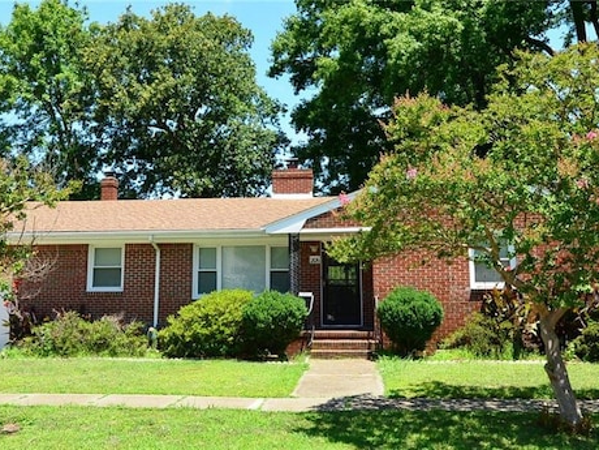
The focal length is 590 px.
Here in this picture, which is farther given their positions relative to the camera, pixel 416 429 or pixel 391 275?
pixel 391 275

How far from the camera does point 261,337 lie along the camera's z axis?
1349 centimetres

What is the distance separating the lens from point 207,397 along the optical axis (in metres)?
9.03

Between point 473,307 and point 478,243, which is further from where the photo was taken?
point 473,307

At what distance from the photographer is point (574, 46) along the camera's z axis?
8213 mm

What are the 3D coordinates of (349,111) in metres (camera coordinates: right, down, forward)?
(2.26, -5.15, 27.16)

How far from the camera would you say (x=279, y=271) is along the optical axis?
1631cm

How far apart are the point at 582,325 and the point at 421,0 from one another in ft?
43.9

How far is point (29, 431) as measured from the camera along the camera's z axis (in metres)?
6.90

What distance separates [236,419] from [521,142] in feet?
15.8

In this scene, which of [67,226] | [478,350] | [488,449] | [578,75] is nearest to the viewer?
[488,449]

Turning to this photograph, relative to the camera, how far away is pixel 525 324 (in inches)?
531

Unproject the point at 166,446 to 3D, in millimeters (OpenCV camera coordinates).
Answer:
(-1420, 2356, 6228)

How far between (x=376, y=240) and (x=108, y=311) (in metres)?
10.2

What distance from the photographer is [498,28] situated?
20842 mm

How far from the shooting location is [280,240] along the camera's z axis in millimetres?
16332

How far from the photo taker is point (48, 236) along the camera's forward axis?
15957mm

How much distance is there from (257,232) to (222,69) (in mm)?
16623

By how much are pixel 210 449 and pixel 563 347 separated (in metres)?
9.95

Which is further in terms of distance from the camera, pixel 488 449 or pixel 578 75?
pixel 578 75

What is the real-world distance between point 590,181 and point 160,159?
2618 cm

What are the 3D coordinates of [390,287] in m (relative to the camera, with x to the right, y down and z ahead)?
(2.21, 1.54, 14.77)

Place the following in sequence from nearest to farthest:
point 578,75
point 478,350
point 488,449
point 488,449
point 578,75
point 478,350
